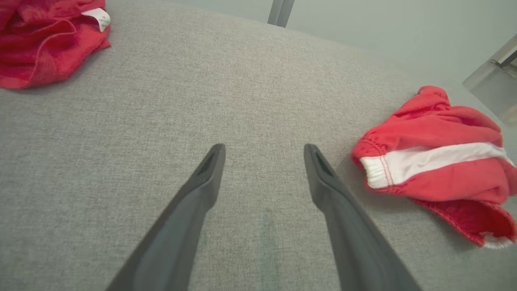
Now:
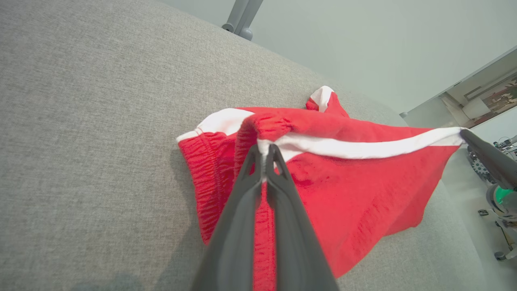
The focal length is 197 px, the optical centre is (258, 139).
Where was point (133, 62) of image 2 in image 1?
[223, 40]
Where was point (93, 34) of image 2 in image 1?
[197, 28]
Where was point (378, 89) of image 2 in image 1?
[422, 63]
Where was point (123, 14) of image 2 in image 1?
[207, 18]
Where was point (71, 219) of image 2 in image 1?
[215, 110]
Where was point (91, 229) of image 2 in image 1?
[226, 115]
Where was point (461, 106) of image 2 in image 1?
out of view
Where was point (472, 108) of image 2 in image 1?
out of view
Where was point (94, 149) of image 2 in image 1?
[217, 80]
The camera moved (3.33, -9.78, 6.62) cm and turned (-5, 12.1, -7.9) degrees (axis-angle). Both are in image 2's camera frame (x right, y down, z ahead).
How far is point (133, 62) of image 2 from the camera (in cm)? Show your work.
Same point in image 1: (223, 40)
Lens distortion: small
With the camera's turn undone = (223, 40) rotated by (5, -12.1, 7.9) degrees = (192, 3)
Disparity in x = 192 - 133 = 59 px
Pixels from centre = 192 - 258 = -66 px
Depth = (focal length × move right - pixels from centre × move ahead) / disparity = (197 × 3.33 - (-66) × 6.62) / 59 = (656.01 - (-436.92)) / 59 = 1092.93 / 59 = 18.5 cm
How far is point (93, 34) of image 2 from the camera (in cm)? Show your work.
Same point in image 1: (197, 28)
Lens distortion: too large to triangulate
Depth by eye ≈ 17.3 cm
